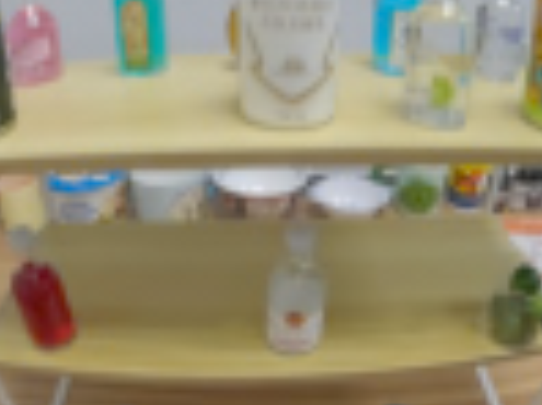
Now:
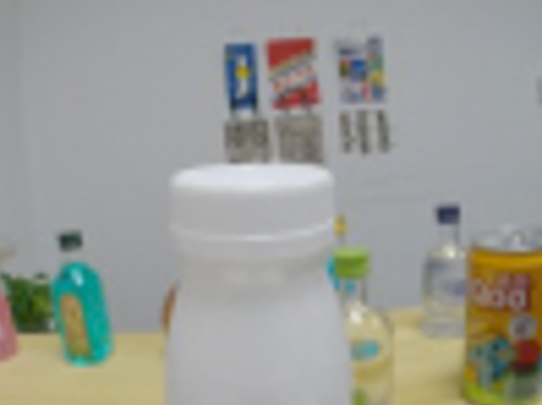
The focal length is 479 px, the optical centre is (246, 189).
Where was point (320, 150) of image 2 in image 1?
out of view
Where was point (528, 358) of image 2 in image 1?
out of view
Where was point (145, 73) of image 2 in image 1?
out of view
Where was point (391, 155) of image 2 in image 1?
out of view
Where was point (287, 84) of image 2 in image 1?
out of view
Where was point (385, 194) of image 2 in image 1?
out of view
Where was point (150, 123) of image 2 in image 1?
out of view
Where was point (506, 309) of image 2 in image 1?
out of view
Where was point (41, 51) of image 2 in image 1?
out of view
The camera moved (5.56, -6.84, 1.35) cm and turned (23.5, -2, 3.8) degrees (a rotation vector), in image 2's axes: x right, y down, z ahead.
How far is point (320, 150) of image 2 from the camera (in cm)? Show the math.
Match in image 1: out of view, so can't triangulate
Depth by eye ≈ 204.4 cm
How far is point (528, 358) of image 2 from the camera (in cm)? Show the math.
Match in image 1: out of view, so can't triangulate
Depth by eye ≈ 20.5 cm
